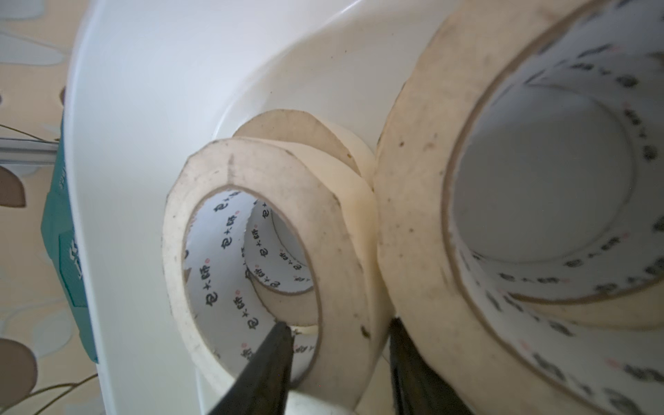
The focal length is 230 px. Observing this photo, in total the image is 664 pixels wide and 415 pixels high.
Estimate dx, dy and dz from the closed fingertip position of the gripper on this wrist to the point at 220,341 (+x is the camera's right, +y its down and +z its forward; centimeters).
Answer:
(-5.0, 0.5, 0.6)

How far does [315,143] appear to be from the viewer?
0.105m

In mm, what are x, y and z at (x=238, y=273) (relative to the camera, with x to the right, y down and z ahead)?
(-50, 33, 120)

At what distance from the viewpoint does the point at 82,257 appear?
0.416 feet

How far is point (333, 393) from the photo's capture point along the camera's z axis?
0.238 feet

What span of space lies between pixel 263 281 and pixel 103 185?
10.9 cm

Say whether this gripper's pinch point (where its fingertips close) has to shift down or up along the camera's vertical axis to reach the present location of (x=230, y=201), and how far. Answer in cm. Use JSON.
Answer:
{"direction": "up", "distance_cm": 5.1}

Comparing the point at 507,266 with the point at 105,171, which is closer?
the point at 507,266

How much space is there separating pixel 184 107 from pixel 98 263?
96 millimetres

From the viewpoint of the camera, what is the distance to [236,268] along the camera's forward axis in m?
0.119

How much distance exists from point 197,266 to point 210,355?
3.5cm

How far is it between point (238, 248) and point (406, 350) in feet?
0.292

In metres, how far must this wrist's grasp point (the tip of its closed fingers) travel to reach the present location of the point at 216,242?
0.066

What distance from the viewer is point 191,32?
0.119 metres

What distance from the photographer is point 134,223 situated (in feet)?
0.473

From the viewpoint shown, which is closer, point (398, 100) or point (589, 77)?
point (398, 100)

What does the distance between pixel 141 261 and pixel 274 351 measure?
0.123 metres

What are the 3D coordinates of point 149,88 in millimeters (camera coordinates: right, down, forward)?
(-103, -60, 130)

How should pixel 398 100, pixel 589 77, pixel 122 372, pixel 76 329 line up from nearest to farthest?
pixel 398 100 < pixel 589 77 < pixel 122 372 < pixel 76 329

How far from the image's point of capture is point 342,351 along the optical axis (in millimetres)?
69

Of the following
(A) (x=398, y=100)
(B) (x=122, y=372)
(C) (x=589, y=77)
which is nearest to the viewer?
(A) (x=398, y=100)

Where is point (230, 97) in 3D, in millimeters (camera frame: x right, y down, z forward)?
(-67, -64, 150)

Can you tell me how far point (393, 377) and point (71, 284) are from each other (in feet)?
1.185

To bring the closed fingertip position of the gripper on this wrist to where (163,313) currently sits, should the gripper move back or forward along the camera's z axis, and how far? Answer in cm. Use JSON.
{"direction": "forward", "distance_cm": 5.5}

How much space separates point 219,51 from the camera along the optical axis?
13.1 centimetres

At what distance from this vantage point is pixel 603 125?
9.1cm

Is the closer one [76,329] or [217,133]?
[217,133]
